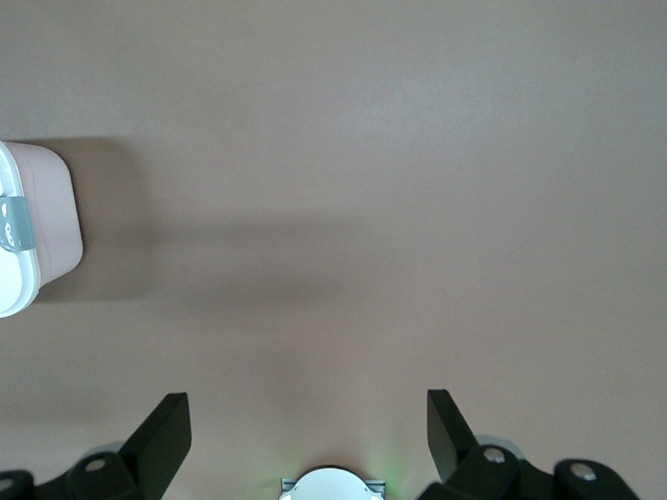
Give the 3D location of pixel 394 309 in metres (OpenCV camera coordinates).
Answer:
(0.092, 0.092, 0.635)

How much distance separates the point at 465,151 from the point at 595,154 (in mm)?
184

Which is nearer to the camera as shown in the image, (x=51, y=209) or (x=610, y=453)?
(x=51, y=209)

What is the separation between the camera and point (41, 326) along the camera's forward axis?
2.201ft

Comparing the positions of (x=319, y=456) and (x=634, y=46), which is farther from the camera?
(x=319, y=456)

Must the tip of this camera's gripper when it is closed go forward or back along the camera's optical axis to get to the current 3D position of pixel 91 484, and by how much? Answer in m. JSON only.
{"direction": "back", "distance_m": 0.068}

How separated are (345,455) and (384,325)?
10.06 inches

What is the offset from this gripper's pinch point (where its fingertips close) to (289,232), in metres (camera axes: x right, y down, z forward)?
(-0.060, -0.088, 0.450)

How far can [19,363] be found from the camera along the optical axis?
0.689 meters

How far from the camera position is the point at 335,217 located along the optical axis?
23.81 inches

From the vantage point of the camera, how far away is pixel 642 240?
0.592 m

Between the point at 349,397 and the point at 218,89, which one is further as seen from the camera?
the point at 349,397

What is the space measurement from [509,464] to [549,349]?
2.048 feet

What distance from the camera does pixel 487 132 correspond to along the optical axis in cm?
56.7

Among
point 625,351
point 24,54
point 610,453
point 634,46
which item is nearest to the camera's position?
point 634,46

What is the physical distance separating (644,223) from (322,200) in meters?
0.474

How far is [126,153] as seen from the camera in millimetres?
596

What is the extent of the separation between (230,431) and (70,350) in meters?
0.306

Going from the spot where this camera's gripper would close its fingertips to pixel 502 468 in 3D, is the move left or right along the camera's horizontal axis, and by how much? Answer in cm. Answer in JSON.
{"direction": "right", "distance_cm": 5.2}

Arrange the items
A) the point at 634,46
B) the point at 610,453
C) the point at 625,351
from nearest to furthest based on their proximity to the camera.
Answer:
the point at 634,46 < the point at 625,351 < the point at 610,453

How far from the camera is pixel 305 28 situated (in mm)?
545

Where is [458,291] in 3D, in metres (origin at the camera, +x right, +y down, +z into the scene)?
(0.189, 0.061, 0.623)

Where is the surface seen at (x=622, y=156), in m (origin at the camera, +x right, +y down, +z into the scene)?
(0.406, -0.135, 0.566)

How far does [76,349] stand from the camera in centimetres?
67.8

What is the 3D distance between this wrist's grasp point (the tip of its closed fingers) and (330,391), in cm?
53.9

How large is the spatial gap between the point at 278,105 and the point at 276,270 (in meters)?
0.243

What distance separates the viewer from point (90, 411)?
27.79 inches
